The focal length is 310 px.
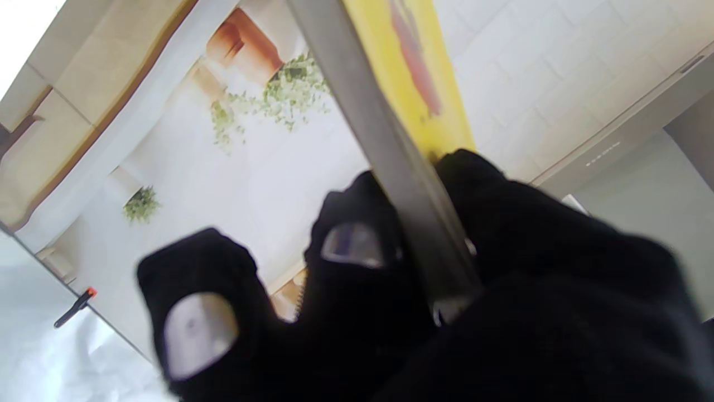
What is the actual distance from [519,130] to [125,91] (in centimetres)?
72.1

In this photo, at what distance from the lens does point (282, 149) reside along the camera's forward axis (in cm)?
57.8

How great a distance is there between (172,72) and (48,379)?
68.2 cm

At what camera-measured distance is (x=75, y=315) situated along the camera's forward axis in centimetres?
61.2

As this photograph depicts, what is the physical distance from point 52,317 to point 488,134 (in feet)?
3.02

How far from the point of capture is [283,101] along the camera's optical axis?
0.55m

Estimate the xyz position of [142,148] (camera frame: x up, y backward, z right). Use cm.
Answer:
(10.4, -59.7, -40.6)

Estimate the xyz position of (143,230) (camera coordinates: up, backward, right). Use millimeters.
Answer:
(-60, -624, -422)

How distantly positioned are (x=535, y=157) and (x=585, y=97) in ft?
0.40

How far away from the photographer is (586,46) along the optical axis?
48.2 cm

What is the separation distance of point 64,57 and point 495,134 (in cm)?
80.1

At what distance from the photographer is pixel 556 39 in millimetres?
485

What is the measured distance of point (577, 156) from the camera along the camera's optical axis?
516 mm

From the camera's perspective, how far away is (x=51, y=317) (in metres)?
0.61

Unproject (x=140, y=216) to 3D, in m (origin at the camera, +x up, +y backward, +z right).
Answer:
(-0.032, -0.624, -0.429)

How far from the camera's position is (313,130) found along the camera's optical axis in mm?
566

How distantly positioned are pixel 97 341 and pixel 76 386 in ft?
0.37

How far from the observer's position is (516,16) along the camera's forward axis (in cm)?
48.1
